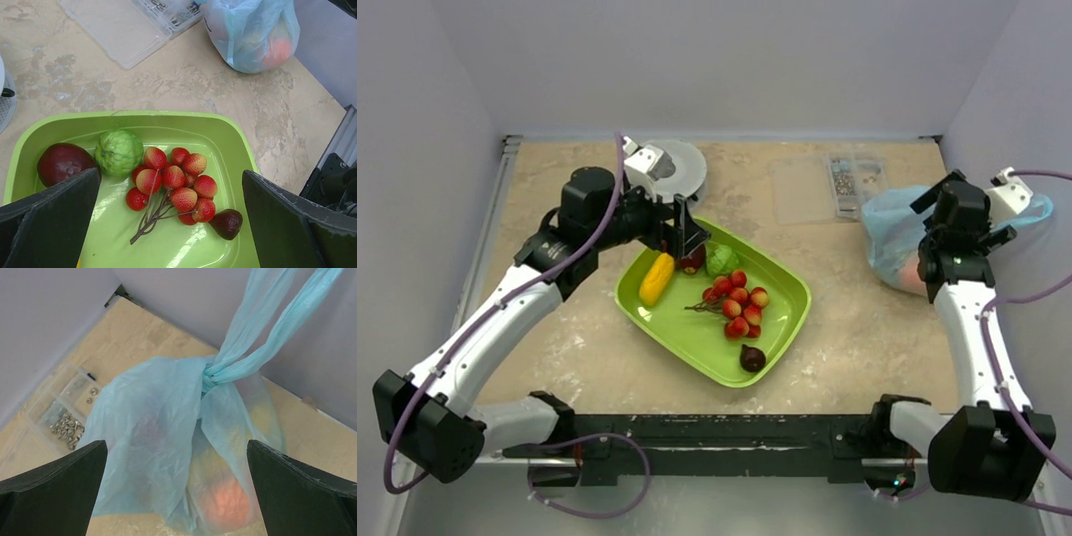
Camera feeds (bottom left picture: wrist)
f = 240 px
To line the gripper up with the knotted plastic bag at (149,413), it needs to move 0.9in to the left.
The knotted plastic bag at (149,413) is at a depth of 8.3in.
